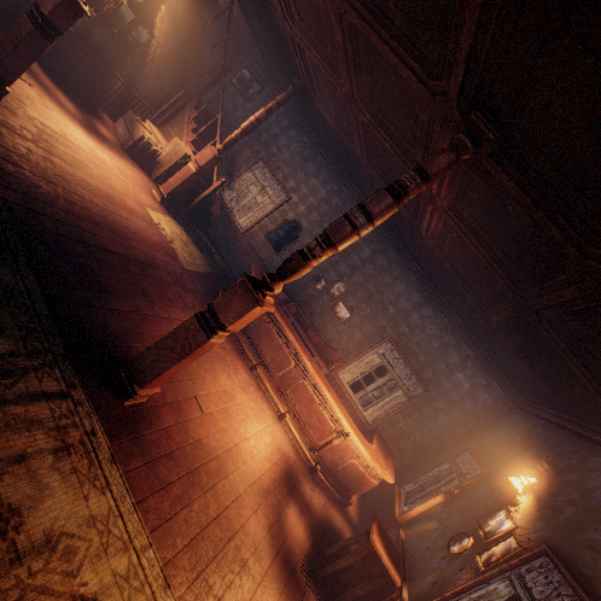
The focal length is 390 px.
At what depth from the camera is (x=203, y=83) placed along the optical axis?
1143 centimetres

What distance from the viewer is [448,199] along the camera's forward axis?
5.01 m

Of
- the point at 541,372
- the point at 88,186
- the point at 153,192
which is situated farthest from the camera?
the point at 153,192

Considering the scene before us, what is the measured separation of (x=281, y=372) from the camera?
23.0 ft

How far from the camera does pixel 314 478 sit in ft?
21.7

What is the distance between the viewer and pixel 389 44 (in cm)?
378

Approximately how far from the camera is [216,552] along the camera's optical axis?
135 inches

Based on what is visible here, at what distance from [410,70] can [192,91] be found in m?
7.86

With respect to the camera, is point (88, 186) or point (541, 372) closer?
point (88, 186)

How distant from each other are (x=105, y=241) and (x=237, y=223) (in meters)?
5.76

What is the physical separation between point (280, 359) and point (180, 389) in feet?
8.91

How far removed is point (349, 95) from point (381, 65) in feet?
5.64

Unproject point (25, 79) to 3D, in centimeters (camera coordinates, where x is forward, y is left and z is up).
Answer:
(593, 446, 359)

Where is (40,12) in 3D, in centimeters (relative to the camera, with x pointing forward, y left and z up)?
(444, 315, 347)

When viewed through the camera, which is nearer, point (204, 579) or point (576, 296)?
point (204, 579)

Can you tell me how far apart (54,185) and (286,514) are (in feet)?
17.1

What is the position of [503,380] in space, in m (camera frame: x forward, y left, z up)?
(8.74, -4.37, -1.74)

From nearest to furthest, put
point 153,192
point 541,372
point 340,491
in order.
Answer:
point 541,372
point 340,491
point 153,192

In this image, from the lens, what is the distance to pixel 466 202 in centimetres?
456

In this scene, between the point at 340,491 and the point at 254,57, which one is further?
the point at 254,57

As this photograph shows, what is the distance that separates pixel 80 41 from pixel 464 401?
11.0m

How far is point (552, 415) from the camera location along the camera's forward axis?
6.91m

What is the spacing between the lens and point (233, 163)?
36.1ft
